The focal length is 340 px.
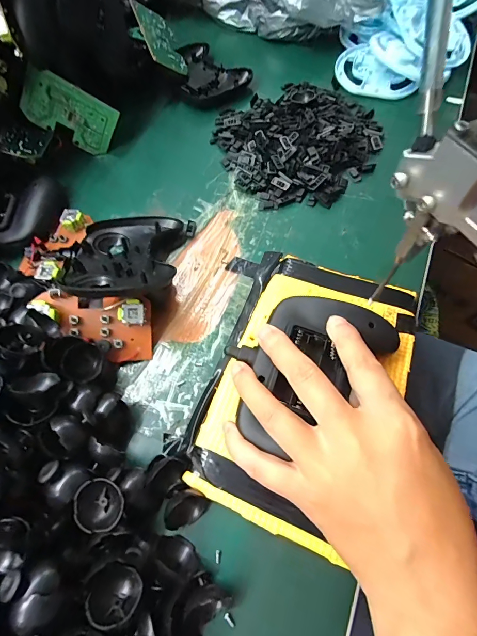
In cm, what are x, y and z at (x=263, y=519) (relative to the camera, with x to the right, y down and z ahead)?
(1.5, 12.1, 20.4)

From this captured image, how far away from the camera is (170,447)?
0.777ft

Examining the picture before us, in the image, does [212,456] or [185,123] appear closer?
[212,456]

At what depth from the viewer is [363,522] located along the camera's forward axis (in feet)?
0.496

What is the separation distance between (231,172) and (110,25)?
19.9cm

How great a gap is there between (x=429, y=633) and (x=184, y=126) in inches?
18.65

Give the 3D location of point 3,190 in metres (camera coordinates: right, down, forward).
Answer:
(-0.228, -0.124, 0.331)

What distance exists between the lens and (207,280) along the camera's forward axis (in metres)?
0.307

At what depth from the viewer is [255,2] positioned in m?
0.482

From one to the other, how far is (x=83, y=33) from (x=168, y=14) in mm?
291

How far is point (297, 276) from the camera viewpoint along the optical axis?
0.282 meters

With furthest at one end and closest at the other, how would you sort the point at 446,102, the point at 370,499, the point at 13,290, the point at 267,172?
the point at 446,102
the point at 267,172
the point at 13,290
the point at 370,499

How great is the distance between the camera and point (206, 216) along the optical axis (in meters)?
0.341

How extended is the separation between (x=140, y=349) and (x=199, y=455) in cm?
9.6

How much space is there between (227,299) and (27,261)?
0.191 m

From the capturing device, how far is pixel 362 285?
0.274 meters

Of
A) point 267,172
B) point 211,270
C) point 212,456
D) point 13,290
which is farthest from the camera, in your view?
point 267,172

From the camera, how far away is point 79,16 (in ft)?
1.077

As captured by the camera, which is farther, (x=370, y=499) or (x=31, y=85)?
(x=31, y=85)

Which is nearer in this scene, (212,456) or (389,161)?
(212,456)

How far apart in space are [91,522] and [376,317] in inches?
8.47

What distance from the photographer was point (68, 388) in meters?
0.223

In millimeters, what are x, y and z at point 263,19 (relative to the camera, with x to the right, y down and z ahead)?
(34, -413, 471)
